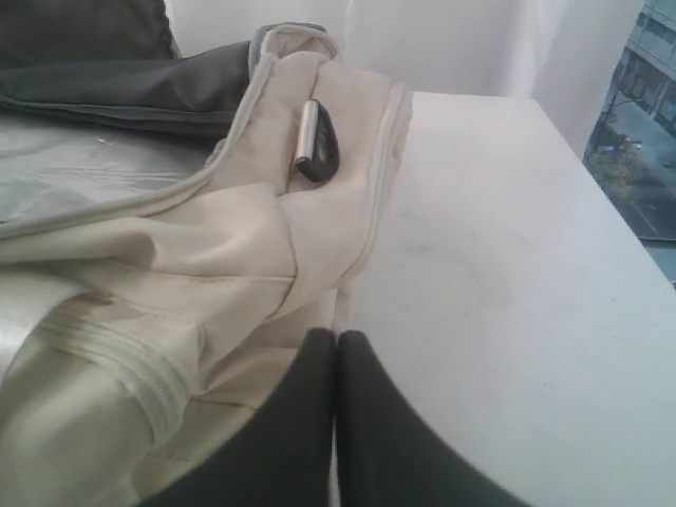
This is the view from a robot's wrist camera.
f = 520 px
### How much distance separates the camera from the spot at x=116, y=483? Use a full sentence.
The spot at x=116, y=483 lies at roughly 0.170 m from the camera.

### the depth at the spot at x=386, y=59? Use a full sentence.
Looking through the camera, the spot at x=386, y=59 is about 0.781 m away.

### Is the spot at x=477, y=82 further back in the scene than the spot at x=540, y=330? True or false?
true

